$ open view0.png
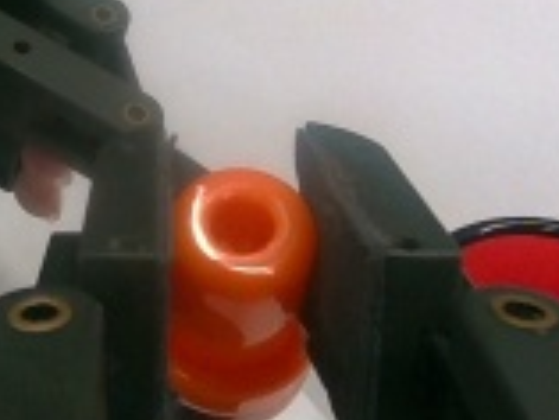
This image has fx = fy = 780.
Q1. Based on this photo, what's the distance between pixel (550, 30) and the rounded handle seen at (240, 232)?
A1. Straight line: 284 mm.

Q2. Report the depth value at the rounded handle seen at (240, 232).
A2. Looks like 85 mm.

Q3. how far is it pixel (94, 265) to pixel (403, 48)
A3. About 288 mm apart.

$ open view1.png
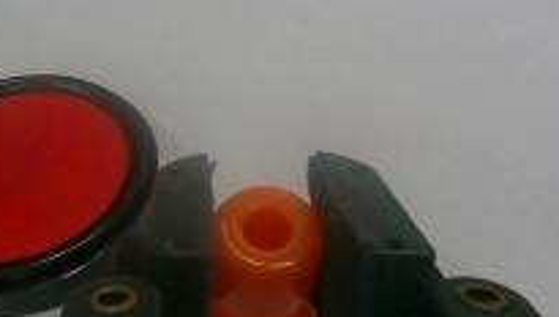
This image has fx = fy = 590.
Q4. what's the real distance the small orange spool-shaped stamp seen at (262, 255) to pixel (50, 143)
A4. 81 mm or so.

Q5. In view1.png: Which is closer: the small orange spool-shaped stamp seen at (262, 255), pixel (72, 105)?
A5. the small orange spool-shaped stamp seen at (262, 255)

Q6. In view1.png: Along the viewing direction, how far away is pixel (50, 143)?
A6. Estimated at 145 mm.

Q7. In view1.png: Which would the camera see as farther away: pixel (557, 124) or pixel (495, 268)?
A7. Pixel (557, 124), by depth.

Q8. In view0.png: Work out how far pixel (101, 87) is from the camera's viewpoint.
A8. It's roughly 129 mm from the lens.

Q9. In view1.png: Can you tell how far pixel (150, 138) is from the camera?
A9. Maybe 148 mm.

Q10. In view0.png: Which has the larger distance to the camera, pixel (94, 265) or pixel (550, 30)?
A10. Pixel (550, 30) is the farther one.

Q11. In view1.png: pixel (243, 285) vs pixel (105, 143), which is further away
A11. Pixel (105, 143) is further away.

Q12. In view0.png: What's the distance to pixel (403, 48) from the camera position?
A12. Roughly 335 mm.

